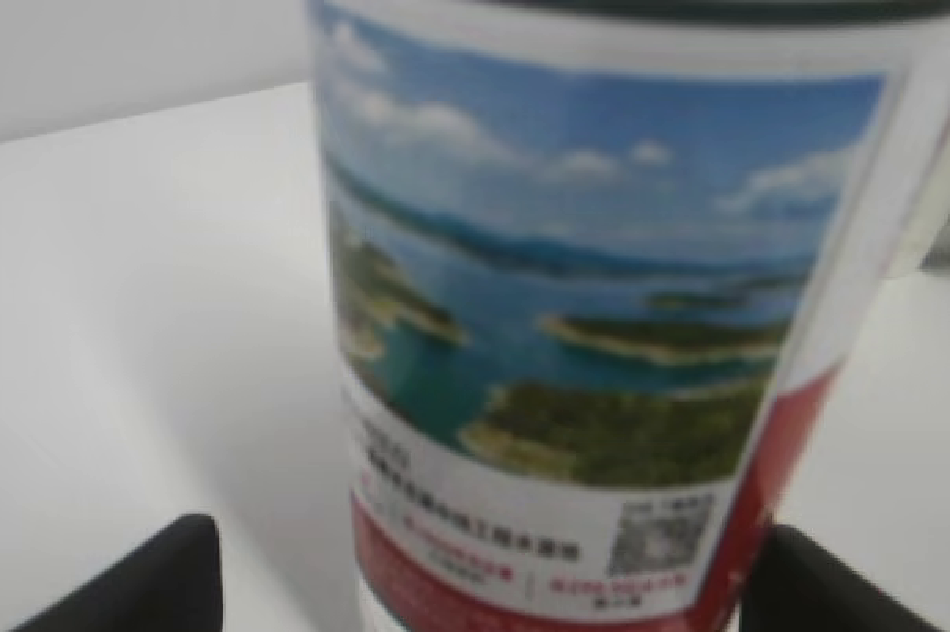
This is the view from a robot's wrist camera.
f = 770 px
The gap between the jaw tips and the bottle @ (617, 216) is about 0.077 meters.
